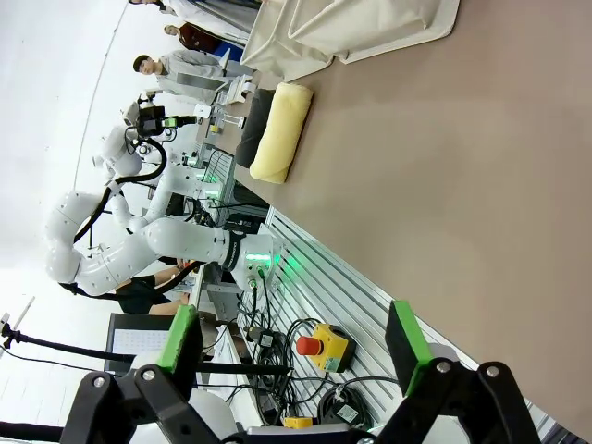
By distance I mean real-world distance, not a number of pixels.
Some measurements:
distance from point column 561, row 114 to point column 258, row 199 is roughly 76.0 inches
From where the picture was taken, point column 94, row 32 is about 153.0 inches away.
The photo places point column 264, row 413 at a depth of 34.1 inches.
